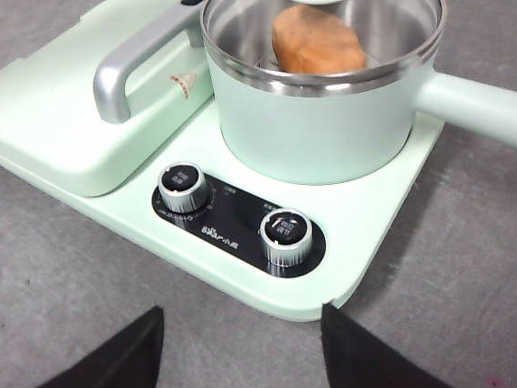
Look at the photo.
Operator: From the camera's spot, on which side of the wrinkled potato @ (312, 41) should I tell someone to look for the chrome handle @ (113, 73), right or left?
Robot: Left.
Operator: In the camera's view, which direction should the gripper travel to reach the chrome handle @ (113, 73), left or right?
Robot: Left.
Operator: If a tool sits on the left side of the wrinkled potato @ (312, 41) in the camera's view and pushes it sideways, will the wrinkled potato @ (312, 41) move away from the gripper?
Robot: Yes.
